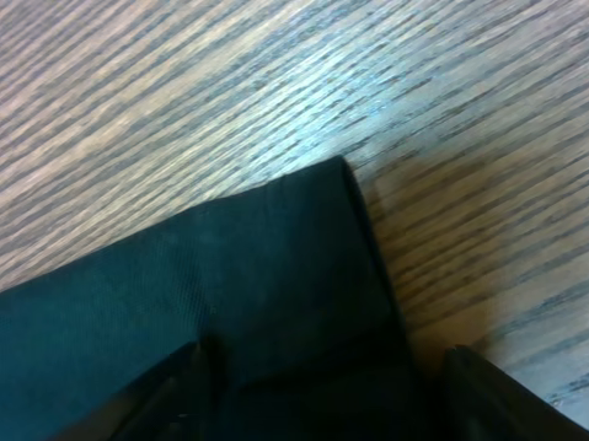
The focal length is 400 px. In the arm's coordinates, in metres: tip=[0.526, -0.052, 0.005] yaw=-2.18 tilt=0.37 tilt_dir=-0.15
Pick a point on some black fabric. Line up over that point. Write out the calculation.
Black fabric: pixel (255, 272)
Going straight down, the gripper lands at: (322, 365)
Gap right in the image ≈ -0.018 m
Gap up in the image ≈ 0.022 m
Image right, in the arm's axes = (cos(yaw), sin(yaw)) = (cos(-2.18), sin(-2.18)) = (-0.572, -0.820)
Image up, in the arm's axes = (-sin(yaw), cos(yaw)) = (0.820, -0.572)
Move = gap right × image right + gap up × image up = -0.018 × (-0.572, -0.820) + 0.022 × (0.820, -0.572) = (0.028, 0.002) m
New position = tip + move = (0.526, -0.052) + (0.028, 0.002) = (0.554, -0.050) m
Distance to move = √(0.028² + 0.002²) = 0.028 m
Already lined up (within 0.02 m)? 0.028 ≥ 0.02, so no
